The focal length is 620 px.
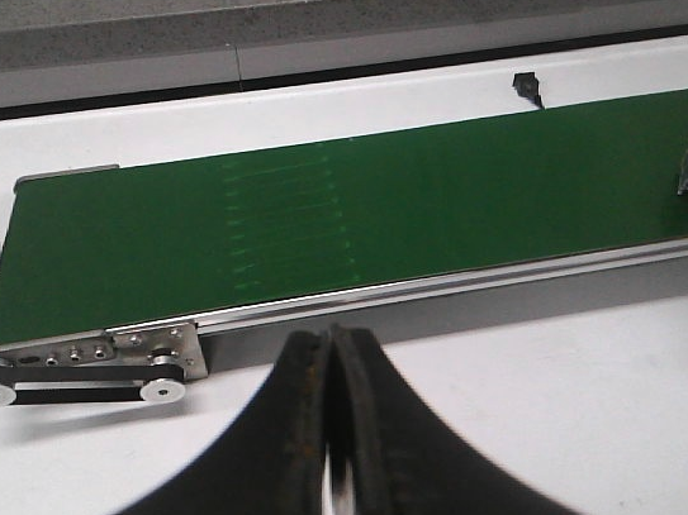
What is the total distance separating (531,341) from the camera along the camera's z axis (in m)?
0.451

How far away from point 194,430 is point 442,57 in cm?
46.0

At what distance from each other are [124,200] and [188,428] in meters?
0.169

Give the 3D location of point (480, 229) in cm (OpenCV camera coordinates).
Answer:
(9.3, -1.9, 42.6)

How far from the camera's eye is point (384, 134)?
0.492 meters

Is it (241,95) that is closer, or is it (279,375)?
(279,375)

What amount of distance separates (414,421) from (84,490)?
366mm

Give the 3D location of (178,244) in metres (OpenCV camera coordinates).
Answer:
(-0.114, -0.009, 0.422)

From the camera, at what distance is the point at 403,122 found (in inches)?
24.00

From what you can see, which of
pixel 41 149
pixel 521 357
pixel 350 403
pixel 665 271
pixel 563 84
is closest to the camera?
pixel 350 403

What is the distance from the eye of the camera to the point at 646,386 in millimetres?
427

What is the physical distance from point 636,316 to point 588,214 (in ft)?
0.298

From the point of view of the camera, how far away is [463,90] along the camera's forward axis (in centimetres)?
64.0

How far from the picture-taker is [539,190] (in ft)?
1.469

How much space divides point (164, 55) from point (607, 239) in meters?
0.439

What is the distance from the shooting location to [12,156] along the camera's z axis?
0.586 metres

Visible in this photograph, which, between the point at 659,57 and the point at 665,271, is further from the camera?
the point at 659,57

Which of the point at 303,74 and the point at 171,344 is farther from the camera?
the point at 303,74

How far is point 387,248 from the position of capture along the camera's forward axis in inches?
16.43

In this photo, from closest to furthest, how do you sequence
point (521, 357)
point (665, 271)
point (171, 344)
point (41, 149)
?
point (171, 344), point (521, 357), point (665, 271), point (41, 149)

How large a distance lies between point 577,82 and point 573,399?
1.189ft

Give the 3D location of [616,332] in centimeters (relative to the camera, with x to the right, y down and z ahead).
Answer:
(19.4, 5.3, 45.4)

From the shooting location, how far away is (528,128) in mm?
491
